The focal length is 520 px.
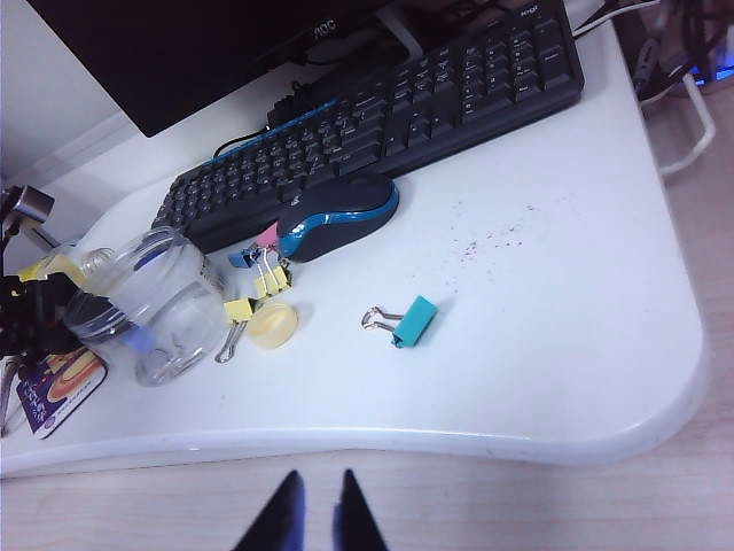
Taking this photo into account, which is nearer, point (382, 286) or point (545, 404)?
point (545, 404)

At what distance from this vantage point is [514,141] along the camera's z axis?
1.160 ft

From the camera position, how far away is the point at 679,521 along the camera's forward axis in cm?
20.6

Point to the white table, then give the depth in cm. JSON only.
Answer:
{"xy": [551, 299], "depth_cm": 24.2}

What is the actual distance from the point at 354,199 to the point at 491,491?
20.2cm

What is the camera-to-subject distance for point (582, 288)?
0.778ft

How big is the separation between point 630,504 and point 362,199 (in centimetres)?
23.4

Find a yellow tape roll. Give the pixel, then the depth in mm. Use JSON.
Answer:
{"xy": [272, 326], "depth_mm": 332}

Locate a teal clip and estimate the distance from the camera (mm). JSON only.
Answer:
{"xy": [408, 321], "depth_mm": 263}

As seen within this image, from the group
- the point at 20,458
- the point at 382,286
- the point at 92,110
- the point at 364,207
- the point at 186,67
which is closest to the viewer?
the point at 382,286

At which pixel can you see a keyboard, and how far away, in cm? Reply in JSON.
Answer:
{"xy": [379, 109], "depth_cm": 44.5}

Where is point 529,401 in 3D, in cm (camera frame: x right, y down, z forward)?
(6.3, 5.2, 21.2)

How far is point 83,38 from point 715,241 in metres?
0.59

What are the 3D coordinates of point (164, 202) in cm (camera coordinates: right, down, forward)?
(-23.2, -7.9, 58.2)

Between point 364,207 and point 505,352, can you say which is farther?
point 364,207

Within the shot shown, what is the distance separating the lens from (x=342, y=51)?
0.57 m

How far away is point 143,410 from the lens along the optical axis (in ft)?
1.17

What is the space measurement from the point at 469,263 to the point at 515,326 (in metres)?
0.06

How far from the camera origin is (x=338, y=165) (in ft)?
1.39

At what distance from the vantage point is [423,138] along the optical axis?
0.38 m

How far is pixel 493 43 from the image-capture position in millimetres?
414

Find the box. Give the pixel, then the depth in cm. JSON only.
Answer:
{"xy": [173, 305], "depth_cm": 35.6}
